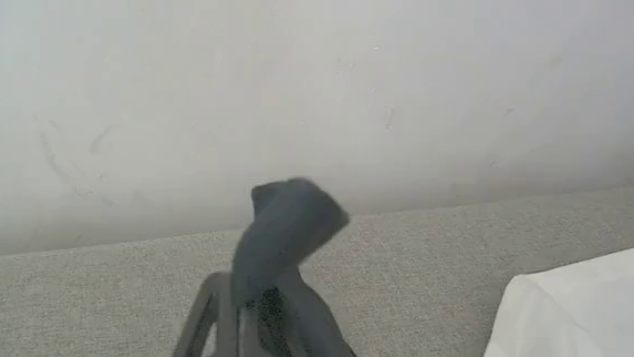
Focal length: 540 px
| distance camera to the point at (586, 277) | 13.6 inches. |
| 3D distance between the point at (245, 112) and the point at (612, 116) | 12.6 inches. |
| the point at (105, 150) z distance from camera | 15.5 inches. |
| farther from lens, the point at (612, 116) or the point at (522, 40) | The point at (612, 116). |
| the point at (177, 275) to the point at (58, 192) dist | 6.3 inches. |
